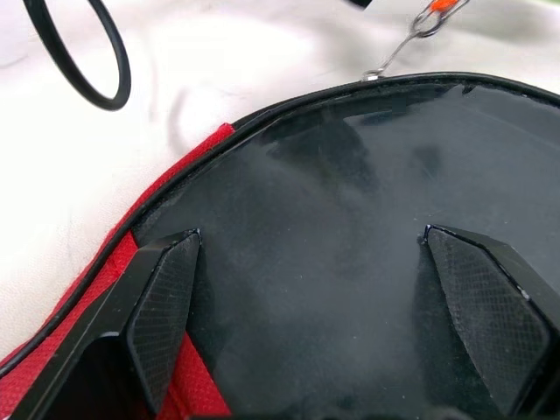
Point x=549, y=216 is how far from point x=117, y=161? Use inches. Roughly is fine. Estimated: 6 in.
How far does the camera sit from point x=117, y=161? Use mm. Close to 128 mm.
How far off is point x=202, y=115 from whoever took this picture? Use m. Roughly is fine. Approximately 0.14 m.
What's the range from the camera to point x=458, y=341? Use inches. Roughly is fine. 4 in from the camera.
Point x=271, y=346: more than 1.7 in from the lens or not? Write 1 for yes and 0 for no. 1
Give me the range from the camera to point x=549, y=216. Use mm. Approximately 111 mm.
